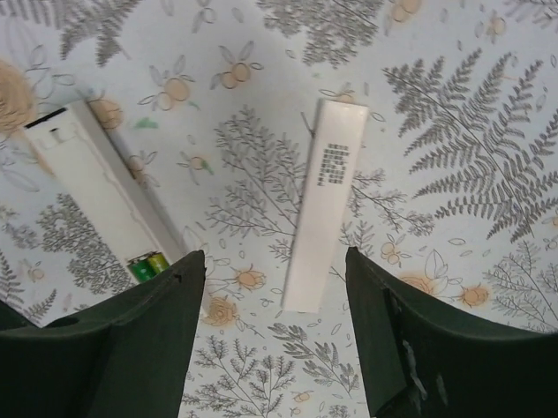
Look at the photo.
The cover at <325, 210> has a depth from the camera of 22.7 centimeters.
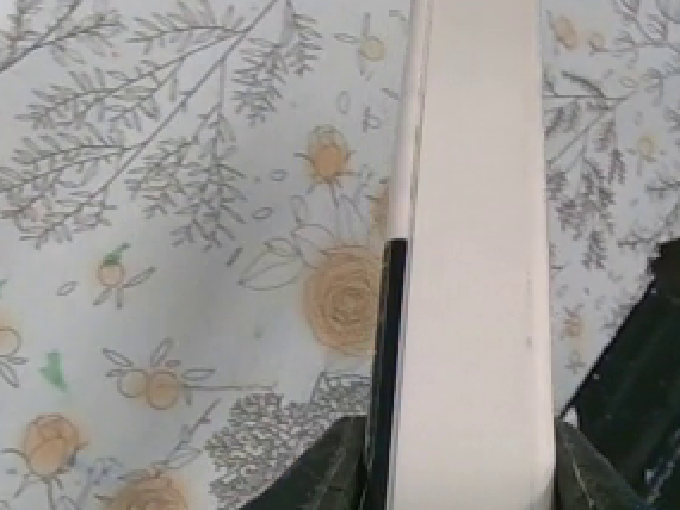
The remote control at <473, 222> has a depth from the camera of 14.0 centimeters.
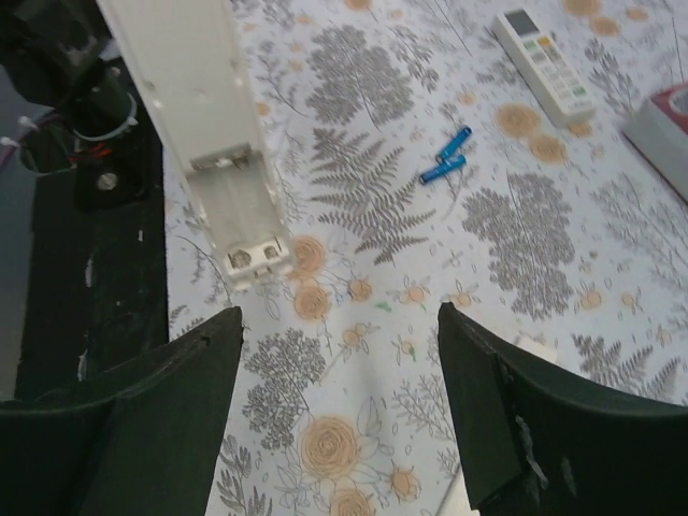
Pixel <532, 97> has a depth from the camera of 40.0 centimeters.
